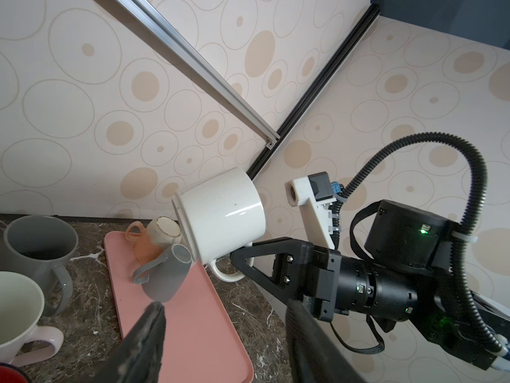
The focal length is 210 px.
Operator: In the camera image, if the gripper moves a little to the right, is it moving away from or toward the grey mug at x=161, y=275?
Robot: away from
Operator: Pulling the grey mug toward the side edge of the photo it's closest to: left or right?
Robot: left
